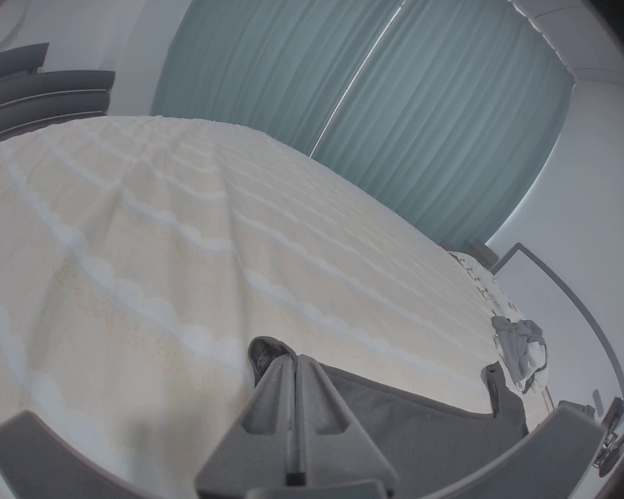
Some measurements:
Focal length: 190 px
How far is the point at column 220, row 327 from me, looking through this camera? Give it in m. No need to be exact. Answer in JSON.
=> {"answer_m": 0.11}
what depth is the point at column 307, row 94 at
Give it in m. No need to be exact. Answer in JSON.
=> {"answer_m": 1.15}
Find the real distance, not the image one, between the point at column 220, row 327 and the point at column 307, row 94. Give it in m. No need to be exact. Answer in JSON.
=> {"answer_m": 1.54}
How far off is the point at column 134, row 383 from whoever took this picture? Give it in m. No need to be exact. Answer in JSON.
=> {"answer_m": 0.06}
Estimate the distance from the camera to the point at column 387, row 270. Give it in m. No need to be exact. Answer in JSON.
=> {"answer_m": 0.33}
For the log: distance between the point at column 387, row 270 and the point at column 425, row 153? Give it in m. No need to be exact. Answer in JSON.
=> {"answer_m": 1.32}
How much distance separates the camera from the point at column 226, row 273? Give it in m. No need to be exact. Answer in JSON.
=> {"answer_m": 0.14}
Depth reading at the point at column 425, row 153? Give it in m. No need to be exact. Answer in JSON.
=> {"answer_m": 1.20}
